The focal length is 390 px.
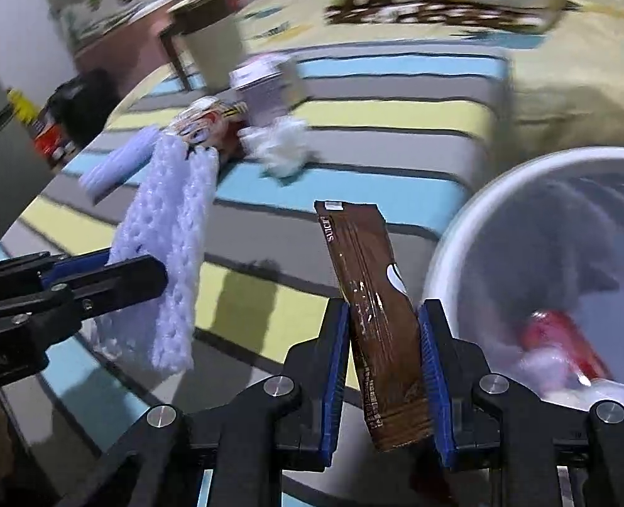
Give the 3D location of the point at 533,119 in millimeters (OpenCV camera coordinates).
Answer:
(302, -183, 449)

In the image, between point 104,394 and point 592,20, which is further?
point 592,20

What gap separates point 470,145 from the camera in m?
0.262

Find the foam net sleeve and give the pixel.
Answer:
[161, 252]

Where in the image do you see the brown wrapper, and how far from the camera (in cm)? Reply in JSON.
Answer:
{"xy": [376, 321], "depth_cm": 11.7}

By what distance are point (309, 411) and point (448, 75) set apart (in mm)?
355

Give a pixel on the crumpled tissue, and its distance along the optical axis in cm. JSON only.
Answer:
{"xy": [281, 146], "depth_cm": 28.0}

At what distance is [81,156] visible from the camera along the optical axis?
1.725 feet

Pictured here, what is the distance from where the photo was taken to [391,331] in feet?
0.379

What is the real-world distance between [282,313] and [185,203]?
0.264 feet

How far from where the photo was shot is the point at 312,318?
0.682ft

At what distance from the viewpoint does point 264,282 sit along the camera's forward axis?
0.236m

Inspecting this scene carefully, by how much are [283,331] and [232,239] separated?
9.2cm

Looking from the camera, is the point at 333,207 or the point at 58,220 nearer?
the point at 333,207

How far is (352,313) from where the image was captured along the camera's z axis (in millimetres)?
118

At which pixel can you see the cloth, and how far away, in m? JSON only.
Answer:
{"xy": [362, 127], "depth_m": 0.315}

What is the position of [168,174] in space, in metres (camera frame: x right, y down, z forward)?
(-0.071, -0.037, 0.178)

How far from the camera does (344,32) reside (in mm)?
715

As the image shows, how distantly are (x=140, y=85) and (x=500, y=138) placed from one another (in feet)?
3.135

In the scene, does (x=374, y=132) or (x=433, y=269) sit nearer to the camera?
(x=433, y=269)

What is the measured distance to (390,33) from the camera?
649mm

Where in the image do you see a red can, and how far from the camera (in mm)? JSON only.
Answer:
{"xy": [565, 346], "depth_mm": 252}
